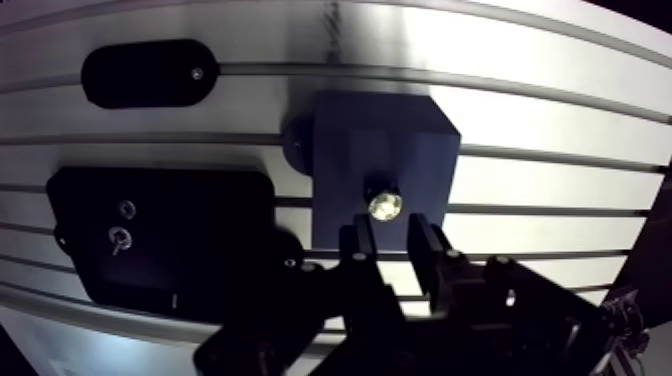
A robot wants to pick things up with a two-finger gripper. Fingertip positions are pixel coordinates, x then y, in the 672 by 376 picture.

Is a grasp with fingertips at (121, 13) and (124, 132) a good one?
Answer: Yes

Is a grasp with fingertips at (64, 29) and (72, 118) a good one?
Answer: No

